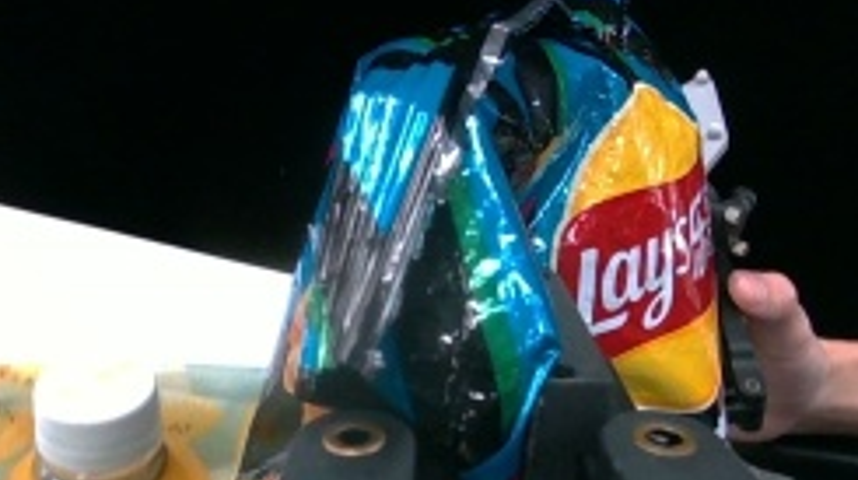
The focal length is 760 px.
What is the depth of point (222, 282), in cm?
54.7
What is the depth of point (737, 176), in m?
1.18
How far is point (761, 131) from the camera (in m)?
1.13
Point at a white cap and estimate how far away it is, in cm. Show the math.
Pixel: (96, 401)
Opposite edges: (94, 367), (100, 475)
Apparent span = √((100 - 94)² + (475 - 367)²) = 108 px
True span ≈ 2.7 cm
Distance from the camera = focal length · true span / apparent span = 760 · 2.7 / 108 = 19.0 cm
